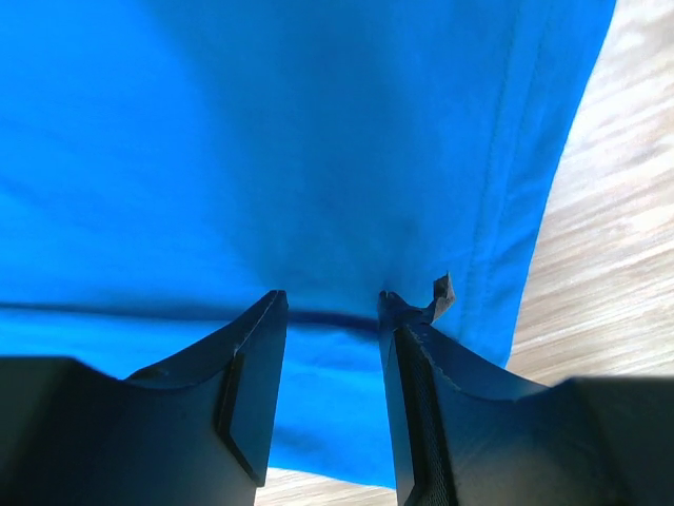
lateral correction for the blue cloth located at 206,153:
1.6 inches left
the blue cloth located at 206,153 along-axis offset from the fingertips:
1.1 inches
